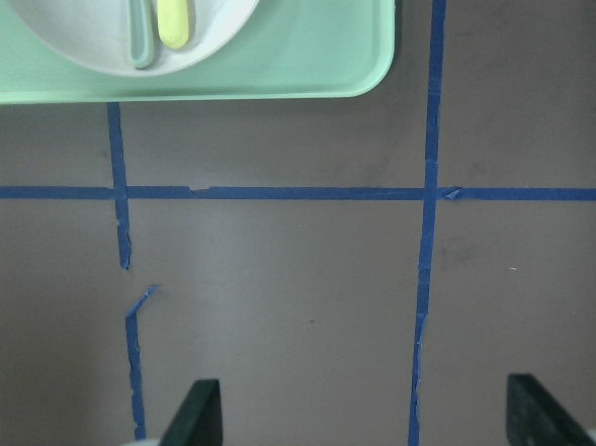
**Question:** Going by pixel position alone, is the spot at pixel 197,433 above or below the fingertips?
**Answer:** The spot at pixel 197,433 appears below the fingertips in the frame.

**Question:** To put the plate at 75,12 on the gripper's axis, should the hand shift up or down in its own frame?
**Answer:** The gripper should go up.

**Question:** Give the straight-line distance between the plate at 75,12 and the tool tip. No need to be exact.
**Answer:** Looks like 33 centimetres.

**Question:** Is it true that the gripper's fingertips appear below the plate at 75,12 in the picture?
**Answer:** Yes.

